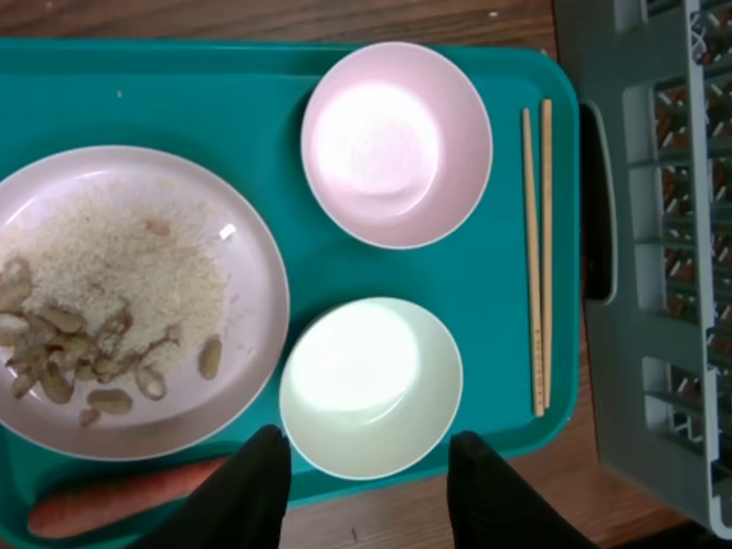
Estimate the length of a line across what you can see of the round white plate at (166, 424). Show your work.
True size ≈ 18.6 cm
Opposite edges: (113, 147), (113, 459)
Apparent size = 459 - 147 = 312 px
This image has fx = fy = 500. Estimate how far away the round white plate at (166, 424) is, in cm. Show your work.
Depth = focal length · true size / apparent size = 500 · 18.6 / 312 = 29.8 cm
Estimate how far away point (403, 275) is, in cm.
35.4
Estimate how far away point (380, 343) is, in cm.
34.7
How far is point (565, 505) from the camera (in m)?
0.432
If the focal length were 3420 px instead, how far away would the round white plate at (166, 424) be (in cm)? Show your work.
Depth = focal length · true size / apparent size = 3420 · 18.6 / 312 = 203.9 cm
